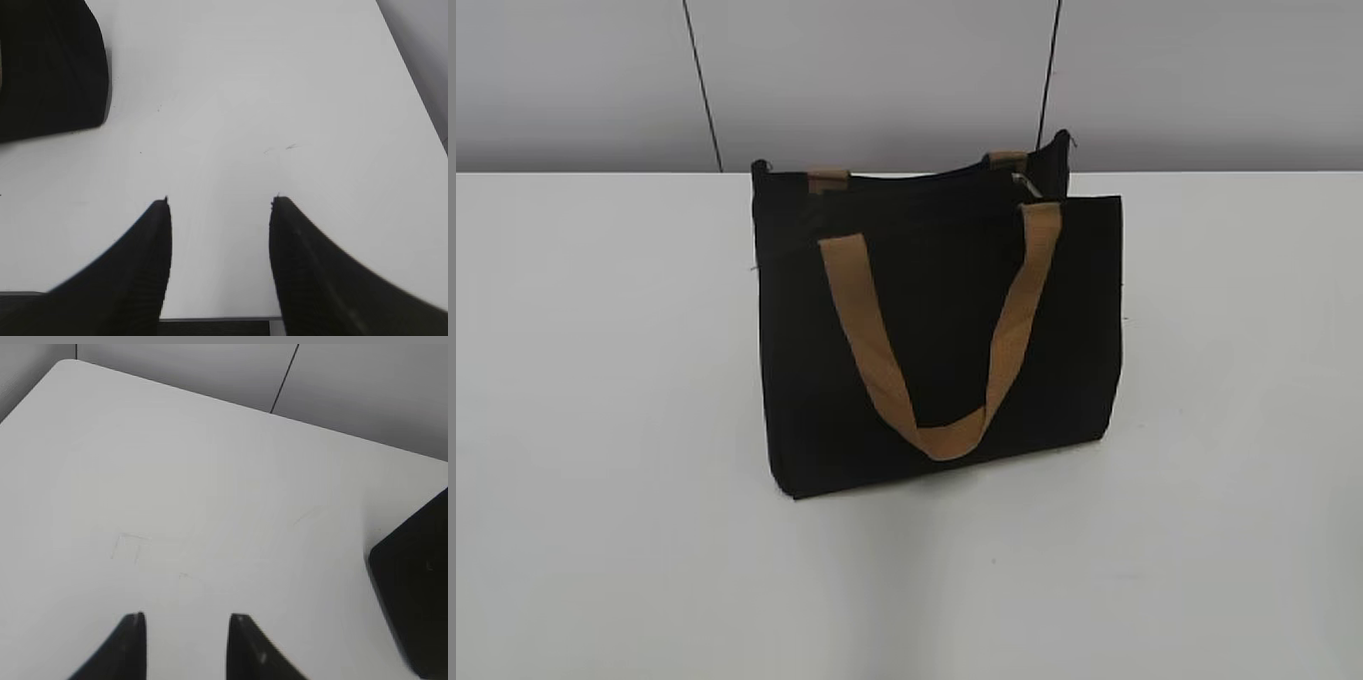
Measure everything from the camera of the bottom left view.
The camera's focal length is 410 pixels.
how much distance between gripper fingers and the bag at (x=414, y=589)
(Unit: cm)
The fingertips are 39 cm from the bag at (x=414, y=589).
